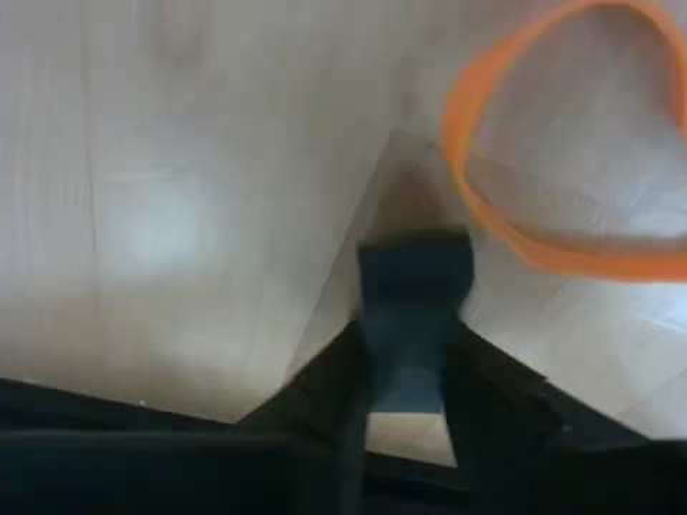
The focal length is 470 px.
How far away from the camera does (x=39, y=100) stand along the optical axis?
0.075 m

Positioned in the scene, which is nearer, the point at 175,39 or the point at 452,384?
the point at 175,39

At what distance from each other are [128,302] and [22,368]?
49 millimetres

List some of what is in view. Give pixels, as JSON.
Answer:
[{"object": "orange rubber band", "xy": [613, 159]}]

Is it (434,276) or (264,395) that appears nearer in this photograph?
(434,276)

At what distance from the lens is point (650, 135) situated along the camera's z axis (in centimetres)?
7.1

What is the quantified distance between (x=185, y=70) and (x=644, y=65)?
0.219ft

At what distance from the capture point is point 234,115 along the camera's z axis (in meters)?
0.074

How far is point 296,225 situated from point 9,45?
2.02 inches

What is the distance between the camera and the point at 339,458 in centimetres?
6.0

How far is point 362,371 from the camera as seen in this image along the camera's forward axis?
0.083 metres

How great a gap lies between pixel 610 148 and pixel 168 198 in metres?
0.077

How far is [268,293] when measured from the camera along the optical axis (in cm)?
10.3

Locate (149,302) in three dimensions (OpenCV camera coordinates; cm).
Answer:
(-4.5, 1.0, 10.8)

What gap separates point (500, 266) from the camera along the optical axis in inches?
3.63

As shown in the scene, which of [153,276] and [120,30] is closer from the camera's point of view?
[120,30]

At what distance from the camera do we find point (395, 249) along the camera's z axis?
8.4 centimetres

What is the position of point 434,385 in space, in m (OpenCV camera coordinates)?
(0.019, 0.026, 0.093)
